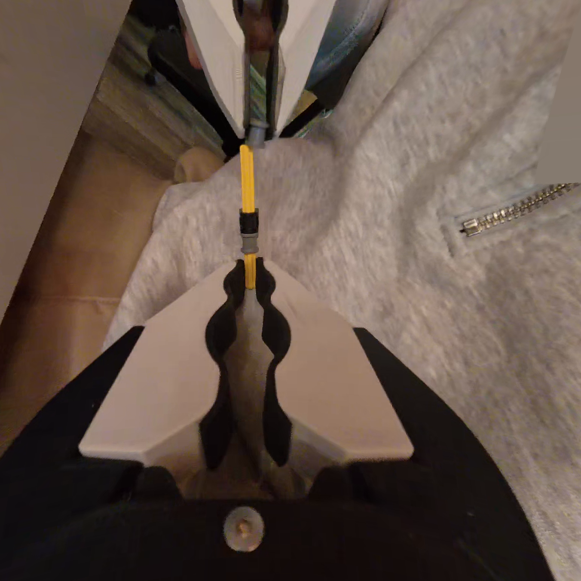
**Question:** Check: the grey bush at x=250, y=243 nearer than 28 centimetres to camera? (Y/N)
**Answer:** Y

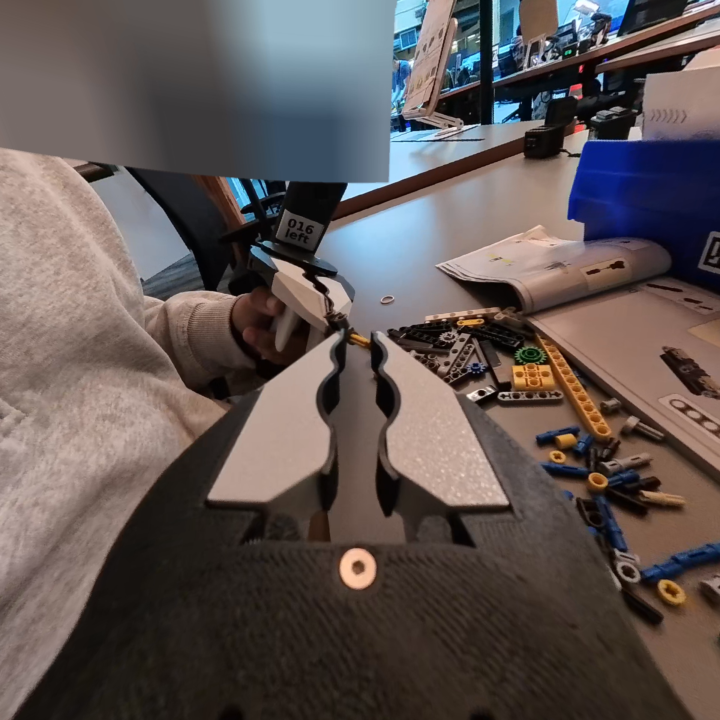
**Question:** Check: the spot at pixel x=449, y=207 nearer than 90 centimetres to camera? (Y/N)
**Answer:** Y

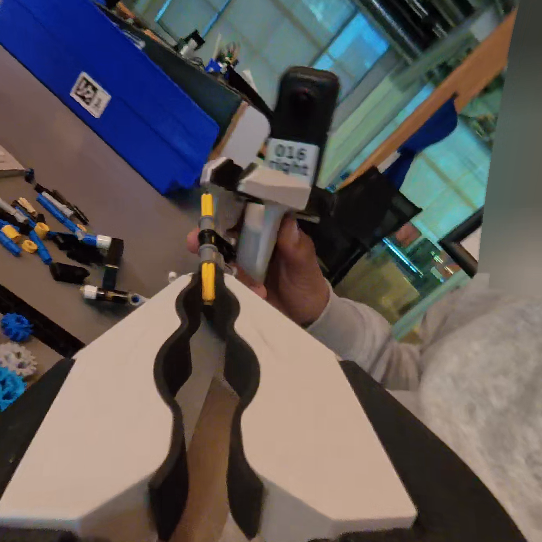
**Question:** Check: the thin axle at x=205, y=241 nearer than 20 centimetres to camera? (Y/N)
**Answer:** Y

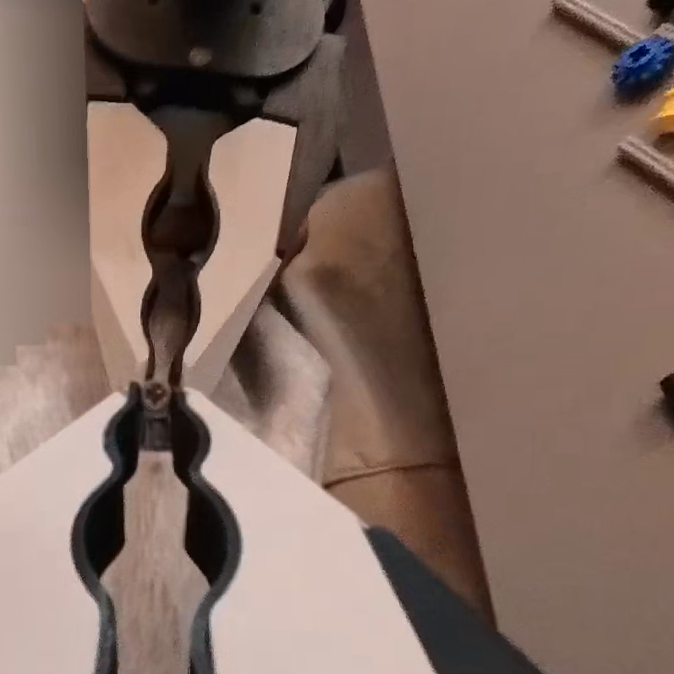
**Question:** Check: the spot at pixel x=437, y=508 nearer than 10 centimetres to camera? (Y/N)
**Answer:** N

